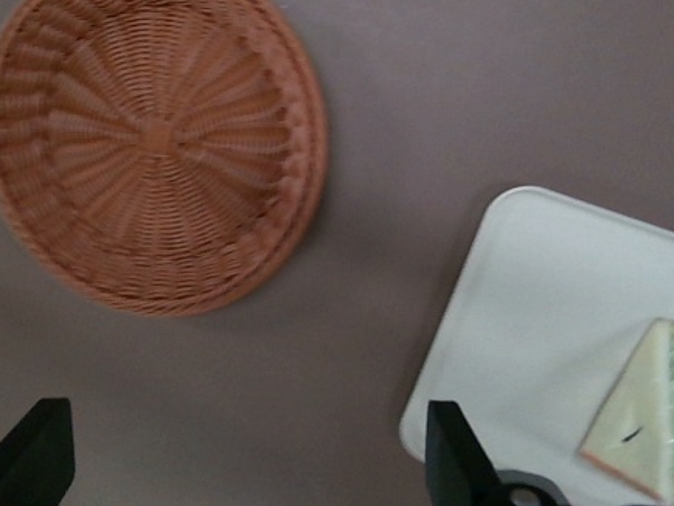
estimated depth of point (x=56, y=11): 45.8 cm
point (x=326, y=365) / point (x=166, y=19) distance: 33.3 cm
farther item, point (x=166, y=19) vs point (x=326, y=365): Point (x=326, y=365)
